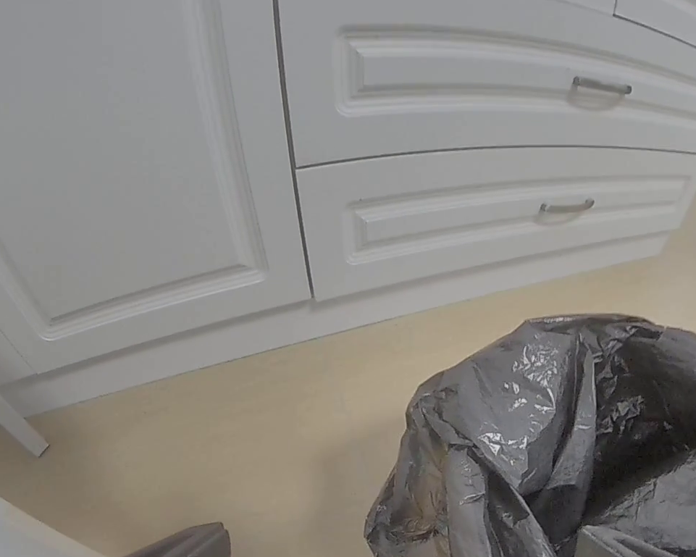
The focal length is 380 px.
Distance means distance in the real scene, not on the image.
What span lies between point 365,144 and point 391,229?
0.118m

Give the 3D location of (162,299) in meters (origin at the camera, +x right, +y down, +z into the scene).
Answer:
(-0.226, 0.020, 0.440)

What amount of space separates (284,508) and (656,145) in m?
0.771

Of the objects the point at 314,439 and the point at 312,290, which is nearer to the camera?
the point at 314,439

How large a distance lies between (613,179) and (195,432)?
730 millimetres

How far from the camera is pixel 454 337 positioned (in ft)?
1.785

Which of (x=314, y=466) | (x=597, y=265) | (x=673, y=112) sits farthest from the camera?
(x=597, y=265)

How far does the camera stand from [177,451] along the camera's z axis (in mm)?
424

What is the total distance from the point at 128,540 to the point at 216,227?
36.9 centimetres

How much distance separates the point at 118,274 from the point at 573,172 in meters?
0.615

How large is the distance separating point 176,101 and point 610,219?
0.667 meters

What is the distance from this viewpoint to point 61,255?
1.207 feet

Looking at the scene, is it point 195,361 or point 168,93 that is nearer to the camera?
point 168,93

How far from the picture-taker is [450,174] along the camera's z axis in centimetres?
45.1

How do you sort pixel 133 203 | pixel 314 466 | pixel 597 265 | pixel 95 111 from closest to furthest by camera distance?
pixel 95 111 < pixel 133 203 < pixel 314 466 < pixel 597 265

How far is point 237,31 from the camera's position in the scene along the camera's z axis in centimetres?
30.7

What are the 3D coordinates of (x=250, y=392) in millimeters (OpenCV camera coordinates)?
(-136, 152, 491)

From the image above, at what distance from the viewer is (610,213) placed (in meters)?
0.566

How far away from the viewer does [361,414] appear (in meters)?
0.450

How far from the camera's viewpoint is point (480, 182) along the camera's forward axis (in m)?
0.468

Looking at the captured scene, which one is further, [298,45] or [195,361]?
[195,361]

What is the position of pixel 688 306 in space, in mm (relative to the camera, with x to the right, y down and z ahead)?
(680, 26, 569)

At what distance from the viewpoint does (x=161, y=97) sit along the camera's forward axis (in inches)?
12.62
